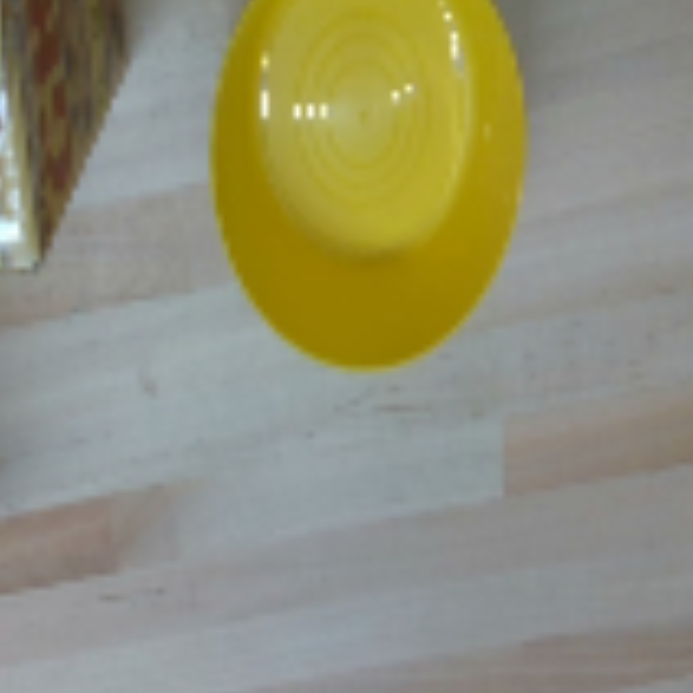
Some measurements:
Question: Can you tell how much farther the camera is from point [192, 506] than from point [114, 75]?
Answer: 0.090m

Question: Give an estimate of the distance between the yellow bowl at [369, 140] and point [192, 506].
Answer: 0.168m

Question: Depth of the yellow bowl at [369, 140] from the viewer?
Answer: 0.362m

Question: Camera-to-point [166, 663] range?
Answer: 0.452m

Question: Let me know whether point [637, 689] is farther from the camera than 0.2m. Answer yes or no.
Answer: yes

